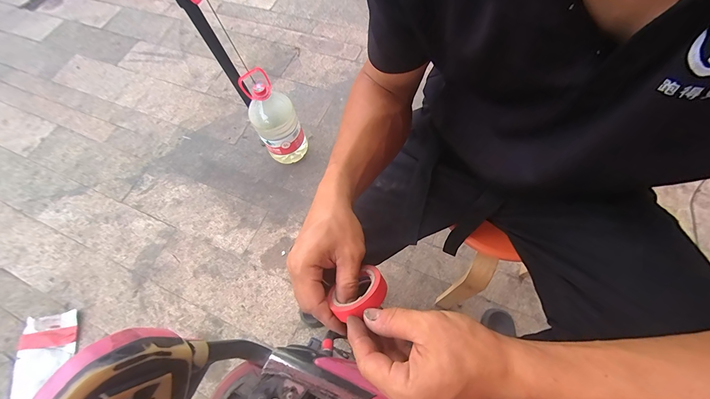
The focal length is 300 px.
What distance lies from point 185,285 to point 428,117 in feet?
3.120

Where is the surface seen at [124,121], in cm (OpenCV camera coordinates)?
(-95.1, -32.0, 124.8)

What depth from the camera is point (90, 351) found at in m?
0.232

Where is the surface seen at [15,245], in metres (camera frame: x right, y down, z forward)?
(-1.197, 0.161, 1.069)

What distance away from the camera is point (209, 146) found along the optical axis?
121.4cm

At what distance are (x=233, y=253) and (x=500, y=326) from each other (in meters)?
0.871

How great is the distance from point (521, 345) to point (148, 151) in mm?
1397

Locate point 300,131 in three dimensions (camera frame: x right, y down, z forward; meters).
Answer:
(-0.195, -0.243, 1.081)

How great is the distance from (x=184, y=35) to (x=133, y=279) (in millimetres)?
1183

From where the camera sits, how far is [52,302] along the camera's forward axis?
3.282 feet

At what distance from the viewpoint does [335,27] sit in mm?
1471

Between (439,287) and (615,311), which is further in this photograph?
(439,287)

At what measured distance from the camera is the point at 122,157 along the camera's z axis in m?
1.189

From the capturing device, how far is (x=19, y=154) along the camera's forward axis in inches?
47.17

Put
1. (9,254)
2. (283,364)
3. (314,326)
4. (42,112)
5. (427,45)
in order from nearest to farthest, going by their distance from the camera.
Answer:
(427,45) → (283,364) → (314,326) → (9,254) → (42,112)

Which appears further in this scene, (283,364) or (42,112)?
(42,112)

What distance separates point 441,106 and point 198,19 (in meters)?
0.715

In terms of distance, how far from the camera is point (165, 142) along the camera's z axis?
121.5 cm

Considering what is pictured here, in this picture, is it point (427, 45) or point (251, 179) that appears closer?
point (427, 45)

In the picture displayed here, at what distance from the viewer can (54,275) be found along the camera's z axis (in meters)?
1.031

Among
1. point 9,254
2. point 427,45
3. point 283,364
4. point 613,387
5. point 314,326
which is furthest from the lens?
point 9,254

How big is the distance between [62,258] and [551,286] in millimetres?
1427

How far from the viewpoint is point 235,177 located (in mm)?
1159
